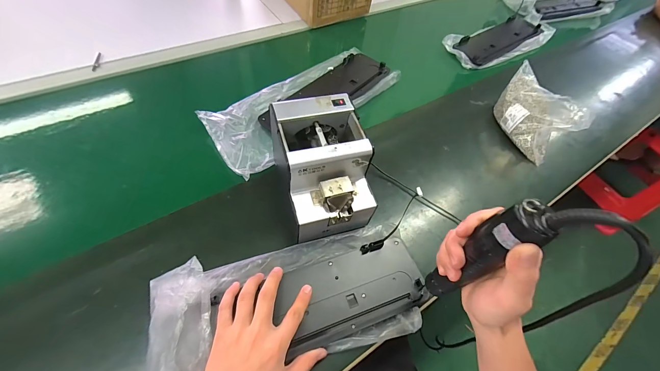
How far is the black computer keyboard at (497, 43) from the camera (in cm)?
89.6
